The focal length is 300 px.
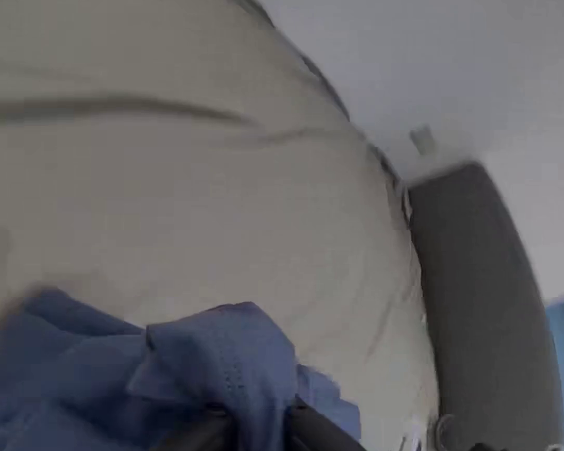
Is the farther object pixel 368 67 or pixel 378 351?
pixel 368 67

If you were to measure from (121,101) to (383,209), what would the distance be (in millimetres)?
1091

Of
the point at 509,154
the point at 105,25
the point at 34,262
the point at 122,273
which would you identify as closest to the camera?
the point at 34,262

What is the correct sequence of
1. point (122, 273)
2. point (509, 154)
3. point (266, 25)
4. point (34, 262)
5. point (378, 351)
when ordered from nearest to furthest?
point (34, 262) < point (122, 273) < point (378, 351) < point (266, 25) < point (509, 154)

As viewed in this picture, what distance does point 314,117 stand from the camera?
0.913 meters

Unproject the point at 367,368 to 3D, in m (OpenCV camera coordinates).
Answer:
(0.184, 0.293, 0.554)

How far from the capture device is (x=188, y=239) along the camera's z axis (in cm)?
31.3

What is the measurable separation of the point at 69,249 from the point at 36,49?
252 millimetres

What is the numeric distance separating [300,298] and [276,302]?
0.205 ft

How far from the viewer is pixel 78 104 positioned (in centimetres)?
25.5

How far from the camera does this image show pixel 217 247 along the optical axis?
0.345 m

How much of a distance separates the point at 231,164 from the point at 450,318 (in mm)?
1069

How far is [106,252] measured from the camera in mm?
229

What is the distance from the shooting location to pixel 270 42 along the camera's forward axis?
0.937 m

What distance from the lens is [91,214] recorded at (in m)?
0.229

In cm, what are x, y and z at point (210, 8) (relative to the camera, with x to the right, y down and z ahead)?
(-17.6, -59.1, 65.2)

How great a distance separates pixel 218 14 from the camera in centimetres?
67.9

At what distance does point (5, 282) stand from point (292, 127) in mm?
663

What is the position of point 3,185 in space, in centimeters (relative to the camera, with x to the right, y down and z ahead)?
(-22.2, -4.2, 16.8)

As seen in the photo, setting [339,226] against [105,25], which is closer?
[105,25]

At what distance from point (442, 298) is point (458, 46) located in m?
1.069

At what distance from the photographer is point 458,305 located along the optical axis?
1.048m

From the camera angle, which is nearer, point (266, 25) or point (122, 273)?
point (122, 273)
